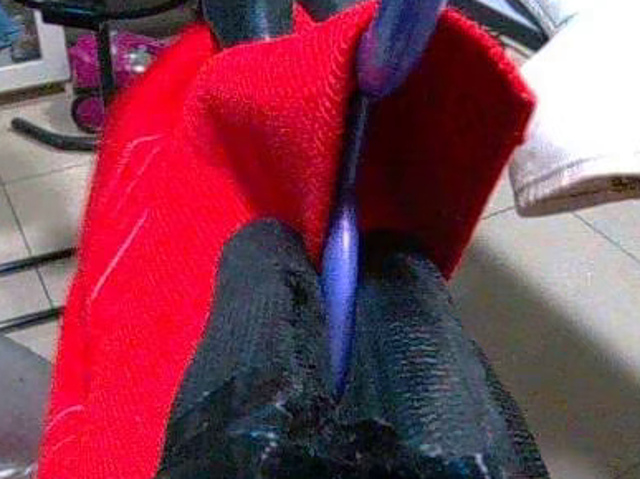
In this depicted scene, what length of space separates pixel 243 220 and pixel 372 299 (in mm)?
43

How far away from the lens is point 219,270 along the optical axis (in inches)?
3.06

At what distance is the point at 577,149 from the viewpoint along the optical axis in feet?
1.287

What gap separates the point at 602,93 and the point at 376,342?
384 millimetres

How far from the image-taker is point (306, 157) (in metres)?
0.079

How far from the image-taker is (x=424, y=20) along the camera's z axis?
0.211 ft

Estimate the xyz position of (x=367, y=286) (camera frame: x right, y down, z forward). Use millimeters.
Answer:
(5, 5, 77)

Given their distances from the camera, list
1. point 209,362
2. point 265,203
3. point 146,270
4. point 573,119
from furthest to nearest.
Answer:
point 573,119
point 146,270
point 265,203
point 209,362

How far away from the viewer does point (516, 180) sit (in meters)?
0.438

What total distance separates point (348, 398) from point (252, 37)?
0.329 ft

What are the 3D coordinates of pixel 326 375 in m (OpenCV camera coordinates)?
(0.001, 0.013, 0.064)

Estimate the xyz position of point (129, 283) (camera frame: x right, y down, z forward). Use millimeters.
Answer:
(-38, 9, 131)

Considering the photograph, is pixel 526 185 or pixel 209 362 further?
pixel 526 185

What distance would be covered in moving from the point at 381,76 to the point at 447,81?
11 millimetres

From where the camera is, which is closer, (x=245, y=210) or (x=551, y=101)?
(x=245, y=210)

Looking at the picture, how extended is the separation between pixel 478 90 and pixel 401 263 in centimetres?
2.2

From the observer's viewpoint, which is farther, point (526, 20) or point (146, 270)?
point (526, 20)

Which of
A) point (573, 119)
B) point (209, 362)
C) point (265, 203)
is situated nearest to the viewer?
point (209, 362)

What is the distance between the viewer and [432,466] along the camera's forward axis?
0.057m

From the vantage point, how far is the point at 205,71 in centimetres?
10.9

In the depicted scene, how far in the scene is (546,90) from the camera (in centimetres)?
43.4

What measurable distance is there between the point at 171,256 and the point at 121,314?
1.7 cm

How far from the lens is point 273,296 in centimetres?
6.9
